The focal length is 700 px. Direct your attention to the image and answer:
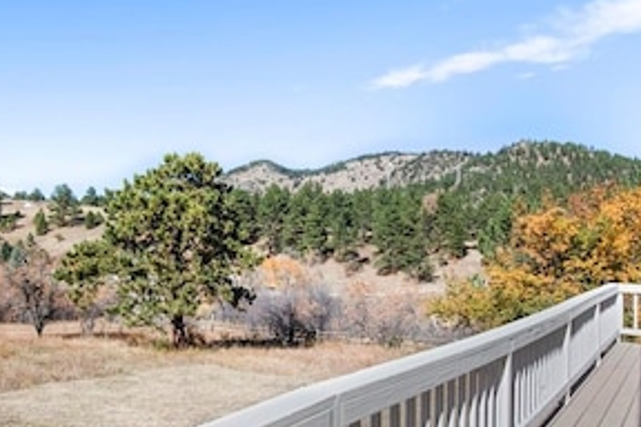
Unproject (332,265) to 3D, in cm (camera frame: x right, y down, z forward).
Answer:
(64, 387, 5170)

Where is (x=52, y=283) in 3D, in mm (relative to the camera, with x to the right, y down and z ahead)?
(-9356, 2449, 22964)

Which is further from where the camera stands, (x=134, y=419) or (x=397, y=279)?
(x=397, y=279)

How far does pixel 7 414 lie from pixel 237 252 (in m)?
9.73

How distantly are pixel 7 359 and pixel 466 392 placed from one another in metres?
13.9

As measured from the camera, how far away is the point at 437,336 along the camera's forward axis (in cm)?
2362

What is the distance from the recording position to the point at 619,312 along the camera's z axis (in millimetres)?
9456

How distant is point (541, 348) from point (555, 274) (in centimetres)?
1835

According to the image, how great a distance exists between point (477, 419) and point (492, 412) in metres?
0.37

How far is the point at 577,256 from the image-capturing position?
22.5 meters

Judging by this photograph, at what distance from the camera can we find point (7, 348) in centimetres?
1620

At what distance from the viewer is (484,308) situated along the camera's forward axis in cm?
2250

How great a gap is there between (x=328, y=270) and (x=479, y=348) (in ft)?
153

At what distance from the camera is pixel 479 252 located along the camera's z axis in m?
48.1

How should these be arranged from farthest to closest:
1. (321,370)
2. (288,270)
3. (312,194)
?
(312,194), (288,270), (321,370)

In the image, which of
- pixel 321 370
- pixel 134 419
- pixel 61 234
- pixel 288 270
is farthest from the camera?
pixel 61 234

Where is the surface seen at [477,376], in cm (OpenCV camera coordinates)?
(78, 85, 379)

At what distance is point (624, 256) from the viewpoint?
72.4 ft

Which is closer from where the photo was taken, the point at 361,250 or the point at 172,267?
the point at 172,267

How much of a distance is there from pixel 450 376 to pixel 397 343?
774 inches

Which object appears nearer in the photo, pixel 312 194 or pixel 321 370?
pixel 321 370

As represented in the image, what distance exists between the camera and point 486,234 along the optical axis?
145 feet

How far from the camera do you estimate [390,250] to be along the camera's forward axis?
49.1 meters
